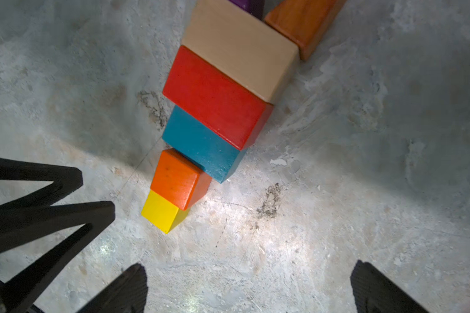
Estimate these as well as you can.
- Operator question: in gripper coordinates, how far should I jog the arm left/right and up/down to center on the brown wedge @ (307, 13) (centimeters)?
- 2.9 cm to the right / 10.6 cm up
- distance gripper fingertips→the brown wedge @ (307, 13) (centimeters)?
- 12.7 cm
